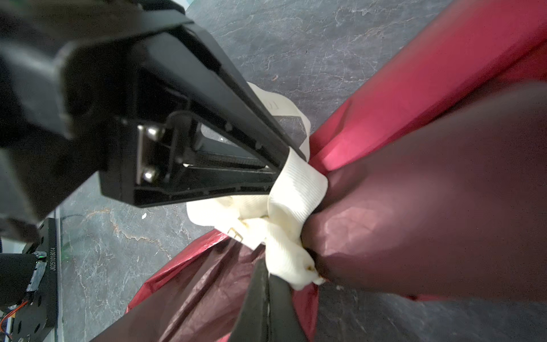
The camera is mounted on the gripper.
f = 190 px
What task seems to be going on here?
Handling a ribbon tied around red material

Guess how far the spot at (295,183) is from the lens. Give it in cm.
8.7

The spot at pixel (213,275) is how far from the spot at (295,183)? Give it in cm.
7.2

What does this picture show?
A black robotic gripper is at a cream fabric band wrapped around shiny dark red material, above a dark grey marbled surface.

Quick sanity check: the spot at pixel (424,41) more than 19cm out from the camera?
no

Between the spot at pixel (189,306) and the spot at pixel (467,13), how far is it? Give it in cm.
19.7

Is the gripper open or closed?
Mostly closed

